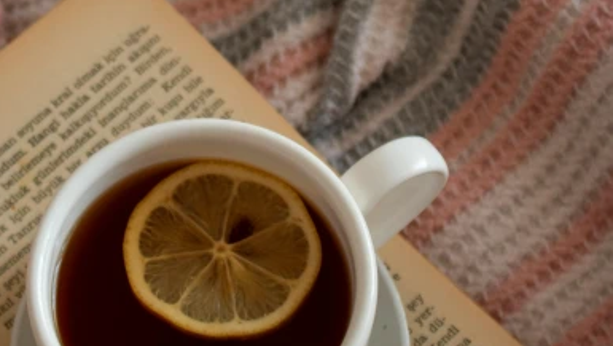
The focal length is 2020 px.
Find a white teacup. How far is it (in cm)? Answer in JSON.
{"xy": [333, 198], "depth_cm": 56.7}
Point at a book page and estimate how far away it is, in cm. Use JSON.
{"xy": [29, 149], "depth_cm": 64.4}
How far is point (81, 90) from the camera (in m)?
0.653
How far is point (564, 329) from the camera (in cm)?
64.2
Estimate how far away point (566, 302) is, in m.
0.645
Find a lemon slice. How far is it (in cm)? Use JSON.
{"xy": [222, 251], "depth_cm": 57.9}
